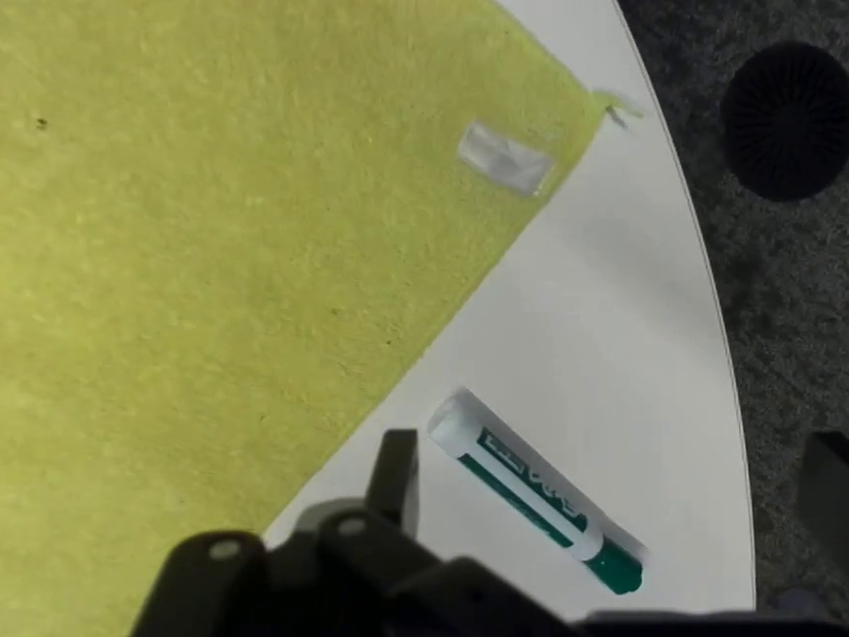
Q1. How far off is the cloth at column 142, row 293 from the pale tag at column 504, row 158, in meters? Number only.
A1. 0.152

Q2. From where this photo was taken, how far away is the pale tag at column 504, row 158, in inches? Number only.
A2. 11.3

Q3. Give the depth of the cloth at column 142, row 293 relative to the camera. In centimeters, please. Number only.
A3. 28.1

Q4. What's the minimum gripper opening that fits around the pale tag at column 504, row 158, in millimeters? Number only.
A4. 19

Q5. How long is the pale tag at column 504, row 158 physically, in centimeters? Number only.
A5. 3.7

